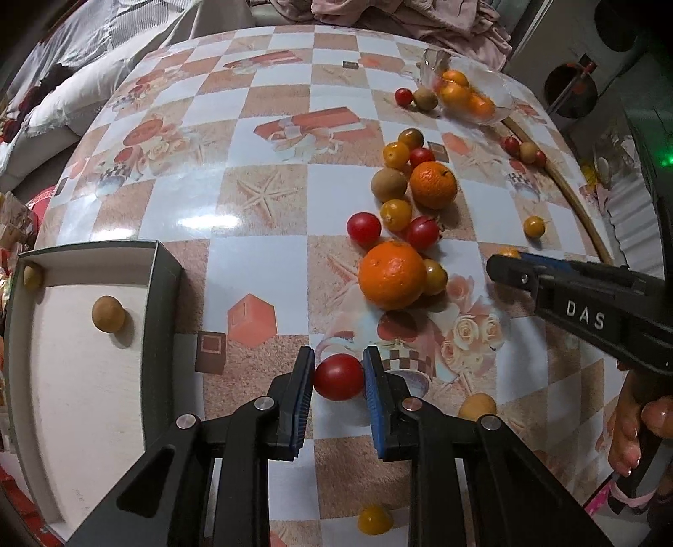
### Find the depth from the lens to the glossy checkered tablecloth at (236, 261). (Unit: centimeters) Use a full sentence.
The estimated depth of the glossy checkered tablecloth at (236, 261) from the camera is 16 centimeters.

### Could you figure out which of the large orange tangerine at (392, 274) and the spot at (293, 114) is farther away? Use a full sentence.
Measured from the camera, the farther of the large orange tangerine at (392, 274) and the spot at (293, 114) is the spot at (293, 114).

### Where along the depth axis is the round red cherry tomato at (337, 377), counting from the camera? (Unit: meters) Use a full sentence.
The distance between the lens and the round red cherry tomato at (337, 377) is 0.11 meters.

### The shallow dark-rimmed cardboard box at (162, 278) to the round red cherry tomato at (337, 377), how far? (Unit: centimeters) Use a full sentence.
In the real scene, the shallow dark-rimmed cardboard box at (162, 278) and the round red cherry tomato at (337, 377) are separated by 11 centimeters, point to point.

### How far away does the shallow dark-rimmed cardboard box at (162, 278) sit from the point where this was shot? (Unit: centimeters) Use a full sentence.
The shallow dark-rimmed cardboard box at (162, 278) has a depth from the camera of 12 centimeters.

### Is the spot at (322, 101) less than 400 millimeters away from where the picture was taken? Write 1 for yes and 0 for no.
1

